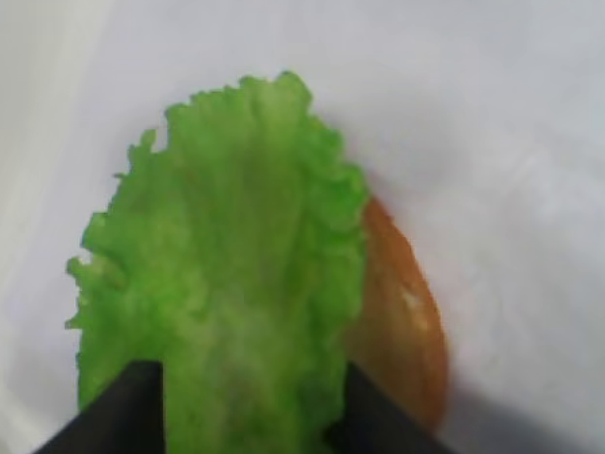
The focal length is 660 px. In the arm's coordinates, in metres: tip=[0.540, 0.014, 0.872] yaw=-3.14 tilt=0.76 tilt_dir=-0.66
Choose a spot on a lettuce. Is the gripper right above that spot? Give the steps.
Lettuce: pixel (224, 272)
Spot straight below the gripper: (245, 394)
Error right in the image ≈ -0.008 m
Error up in the image ≈ 0.023 m
Image right, in the arm's axes = (cos(yaw), sin(yaw)) = (cos(-3.14), sin(-3.14)) = (-1.000, -0.002)
Image up, in the arm's axes = (-sin(yaw), cos(yaw)) = (0.002, -1.000)
Move = error right × image right + error up × image up = -0.008 × (-1.000, -0.002) + 0.023 × (0.002, -1.000) = (0.008, -0.023) m
Target = tip + move = (0.540, 0.014) + (0.008, -0.023) = (0.548, -0.009) m
Length of the move = √(0.008² + (-0.023)²) = 0.024 m
Lined up (within 0.02 m)? 0.024 ≥ 0.02, so no
